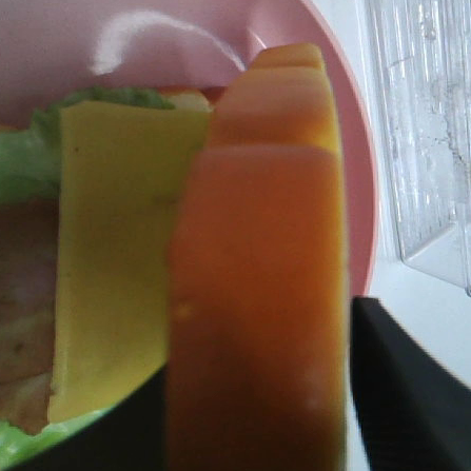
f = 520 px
Is the cheese located at (118, 234) sitting left or right of the fingertips?
[a] left [b] right
a
How much approach distance remains between the fingertips and the cheese located at (118, 234)?
[a] 0.016 m [b] 0.029 m [c] 0.009 m [d] 0.005 m
b
What is the depth value of the tray located at (465, 128)?
[a] 0.100 m [b] 0.617 m [c] 0.336 m [d] 0.183 m
c
In the end effector's frame, where vertically is the cheese located at (118, 234) compared with the gripper's line of pointing?
Up by 0.013 m.
need to line the fingers up with the tray located at (465, 128), which way, left or right?
[a] left [b] right
b
